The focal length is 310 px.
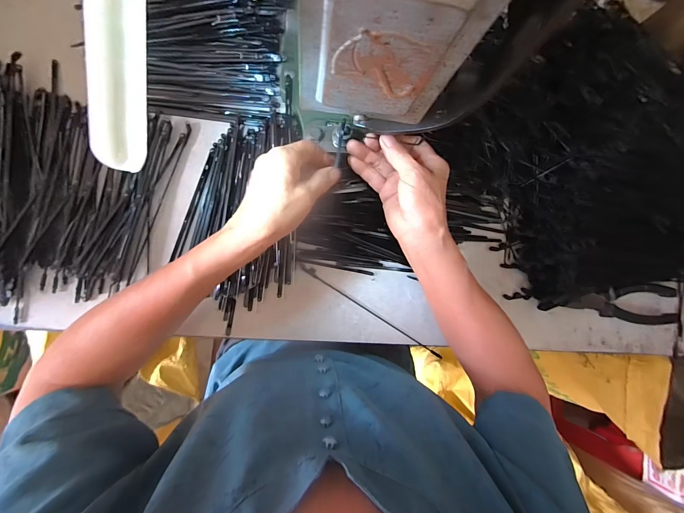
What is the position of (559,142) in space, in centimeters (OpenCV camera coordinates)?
(24.4, -12.8, 34.1)

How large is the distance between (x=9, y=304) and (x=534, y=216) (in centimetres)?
57.3

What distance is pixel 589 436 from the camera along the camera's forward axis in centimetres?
83.0

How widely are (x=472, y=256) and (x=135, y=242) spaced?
386 mm

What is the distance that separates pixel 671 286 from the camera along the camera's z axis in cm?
40.6

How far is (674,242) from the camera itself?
0.364 m

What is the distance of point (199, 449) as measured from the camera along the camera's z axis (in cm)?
21.6

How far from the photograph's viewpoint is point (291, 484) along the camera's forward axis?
0.643ft

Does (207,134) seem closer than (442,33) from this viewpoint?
No

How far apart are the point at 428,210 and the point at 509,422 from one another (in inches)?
7.98

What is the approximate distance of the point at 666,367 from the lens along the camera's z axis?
41.8 cm

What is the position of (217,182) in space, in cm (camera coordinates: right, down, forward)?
(-14.0, -8.3, 34.2)

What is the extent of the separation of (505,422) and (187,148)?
42.4 cm

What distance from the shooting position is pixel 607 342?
0.392 meters

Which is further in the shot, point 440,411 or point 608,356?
point 608,356

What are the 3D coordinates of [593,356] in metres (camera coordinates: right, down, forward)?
(0.394, 0.156, 0.478)

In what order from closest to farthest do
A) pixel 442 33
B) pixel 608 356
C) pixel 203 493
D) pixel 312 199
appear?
pixel 442 33, pixel 203 493, pixel 312 199, pixel 608 356

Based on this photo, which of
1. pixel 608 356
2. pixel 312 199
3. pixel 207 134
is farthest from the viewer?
pixel 608 356

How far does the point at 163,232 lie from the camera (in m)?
0.335

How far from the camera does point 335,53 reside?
158 millimetres

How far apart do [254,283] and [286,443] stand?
0.538 ft

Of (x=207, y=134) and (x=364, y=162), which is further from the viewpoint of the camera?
(x=207, y=134)

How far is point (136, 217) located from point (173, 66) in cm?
17.0
